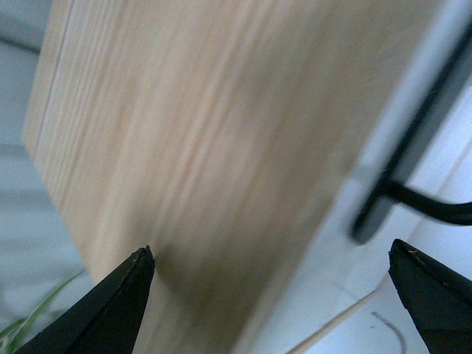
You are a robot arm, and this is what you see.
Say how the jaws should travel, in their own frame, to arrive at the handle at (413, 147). Right 43 mm, up 35 mm, forward 1 mm.
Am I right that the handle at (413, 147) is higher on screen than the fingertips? Yes.
